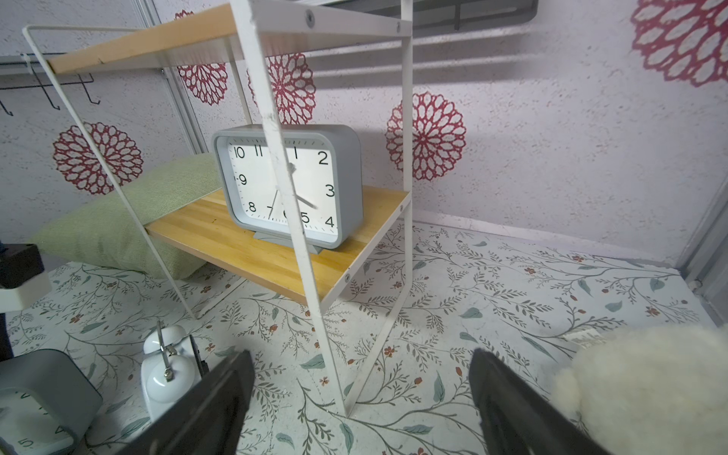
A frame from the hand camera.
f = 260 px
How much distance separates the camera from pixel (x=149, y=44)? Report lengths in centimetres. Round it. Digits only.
16

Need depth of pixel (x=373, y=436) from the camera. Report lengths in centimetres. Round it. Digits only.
26

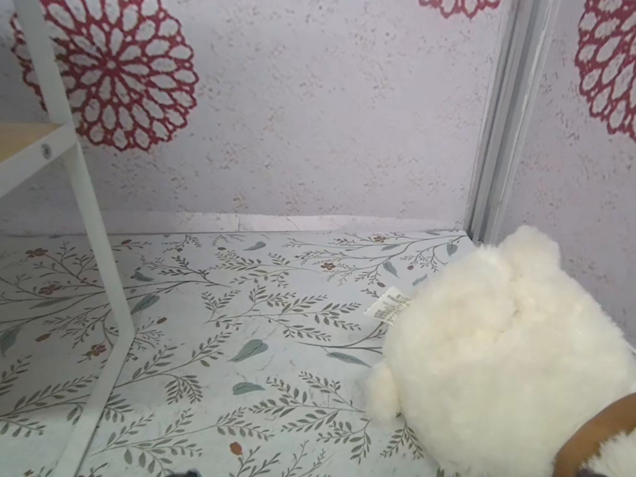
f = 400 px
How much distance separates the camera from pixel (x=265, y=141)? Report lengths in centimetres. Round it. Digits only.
53

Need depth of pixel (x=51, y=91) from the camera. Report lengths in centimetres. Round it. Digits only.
27

